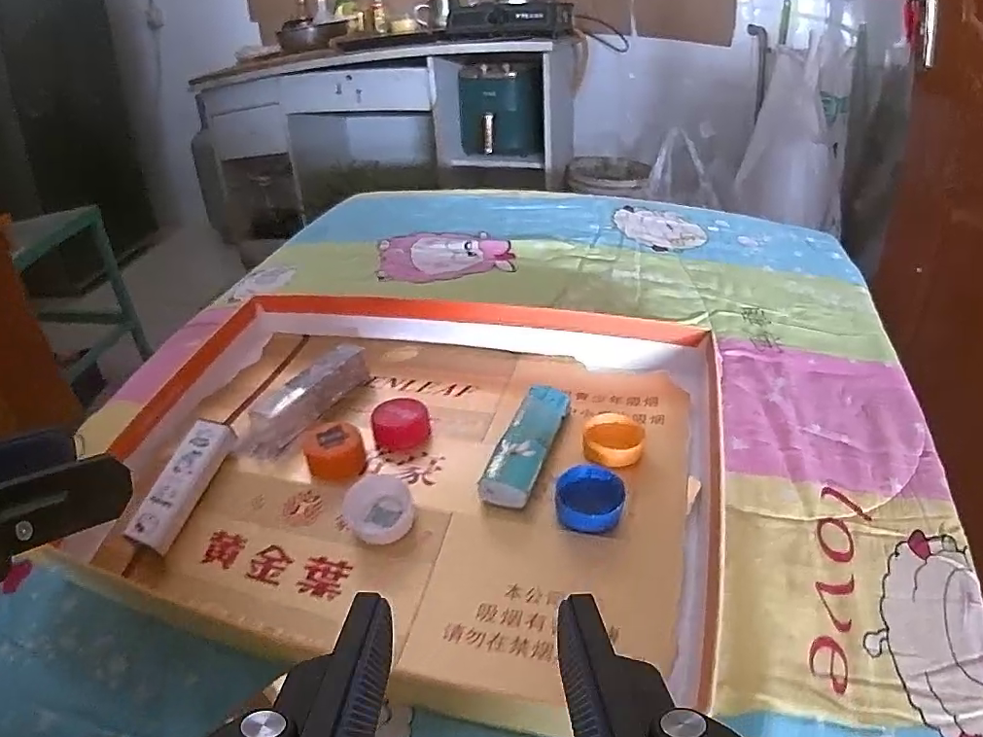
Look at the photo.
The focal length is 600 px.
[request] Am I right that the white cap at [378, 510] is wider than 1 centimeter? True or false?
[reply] true
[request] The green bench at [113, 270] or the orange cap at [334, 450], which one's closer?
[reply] the orange cap
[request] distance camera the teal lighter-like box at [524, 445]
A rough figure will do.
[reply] 28 centimeters
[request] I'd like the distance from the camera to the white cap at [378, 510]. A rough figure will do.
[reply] 26 centimeters
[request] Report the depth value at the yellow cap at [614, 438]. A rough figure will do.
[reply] 29 centimeters
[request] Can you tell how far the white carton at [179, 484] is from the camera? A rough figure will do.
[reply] 27 centimeters
